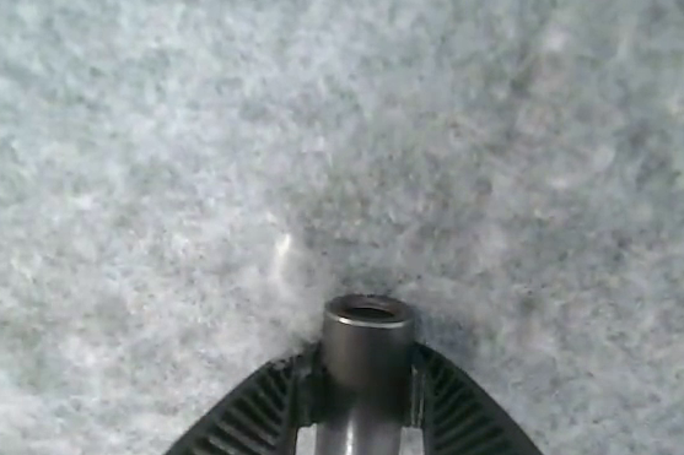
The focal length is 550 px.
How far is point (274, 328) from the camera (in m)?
0.12
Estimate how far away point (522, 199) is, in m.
0.11
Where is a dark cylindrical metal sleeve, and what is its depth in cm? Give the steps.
Location: (369, 329)
Endpoints: (326, 386), (409, 391)
Size in the image = sqrt((409 - 326)^2 + (391 - 386)^2) = 83 px
Real size: about 1.7 cm
Depth = focal length * real size / size in the image = 550 * 1.7 / 83 = 11.3 cm
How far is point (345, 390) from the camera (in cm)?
10.8
